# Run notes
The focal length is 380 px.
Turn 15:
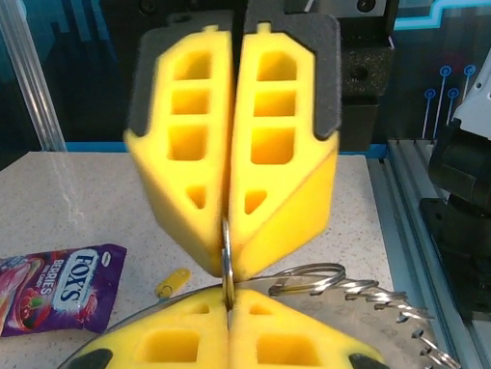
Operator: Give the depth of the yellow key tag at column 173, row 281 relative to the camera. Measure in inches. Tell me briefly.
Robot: That's 17.0 inches.
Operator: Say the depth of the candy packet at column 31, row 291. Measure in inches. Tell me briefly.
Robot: Somewhere near 15.3 inches.
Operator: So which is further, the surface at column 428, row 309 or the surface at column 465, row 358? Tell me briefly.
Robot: The surface at column 428, row 309.
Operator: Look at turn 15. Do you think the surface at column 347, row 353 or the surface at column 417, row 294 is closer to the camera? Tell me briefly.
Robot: The surface at column 347, row 353 is nearer the lens.
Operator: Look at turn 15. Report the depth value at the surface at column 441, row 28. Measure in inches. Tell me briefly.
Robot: Roughly 23.9 inches from the viewpoint.
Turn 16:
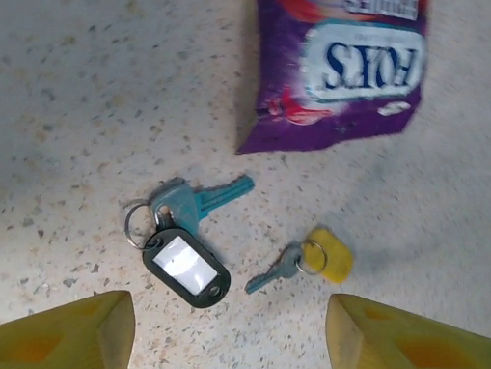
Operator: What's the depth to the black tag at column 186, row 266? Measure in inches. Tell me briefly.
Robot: That's 6.1 inches.
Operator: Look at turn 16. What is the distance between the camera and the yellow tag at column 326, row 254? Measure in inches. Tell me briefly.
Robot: Approximately 8.2 inches.
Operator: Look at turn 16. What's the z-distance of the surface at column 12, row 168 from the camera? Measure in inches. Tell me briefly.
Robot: Its depth is about 4.5 inches.
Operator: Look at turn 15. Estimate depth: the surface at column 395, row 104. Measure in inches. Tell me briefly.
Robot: Its depth is about 26.8 inches.
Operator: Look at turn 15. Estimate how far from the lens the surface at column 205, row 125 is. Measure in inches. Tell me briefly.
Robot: About 3.6 inches from the camera.
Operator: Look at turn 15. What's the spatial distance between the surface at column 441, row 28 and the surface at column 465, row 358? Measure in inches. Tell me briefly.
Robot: About 19.6 inches.
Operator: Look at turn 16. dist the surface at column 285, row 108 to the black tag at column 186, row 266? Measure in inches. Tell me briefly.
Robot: Looks like 3.1 inches.
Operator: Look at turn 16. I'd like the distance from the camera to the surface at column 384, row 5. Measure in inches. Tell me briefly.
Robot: The camera is 6.7 inches from the surface at column 384, row 5.
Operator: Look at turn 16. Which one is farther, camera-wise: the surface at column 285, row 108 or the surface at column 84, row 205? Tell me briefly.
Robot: I'd go with the surface at column 285, row 108.
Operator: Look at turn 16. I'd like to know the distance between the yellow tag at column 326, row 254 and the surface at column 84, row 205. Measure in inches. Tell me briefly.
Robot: I get 5.2 inches.
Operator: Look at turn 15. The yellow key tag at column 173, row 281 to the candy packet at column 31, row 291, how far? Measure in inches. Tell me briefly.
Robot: Roughly 5.9 inches in a straight line.
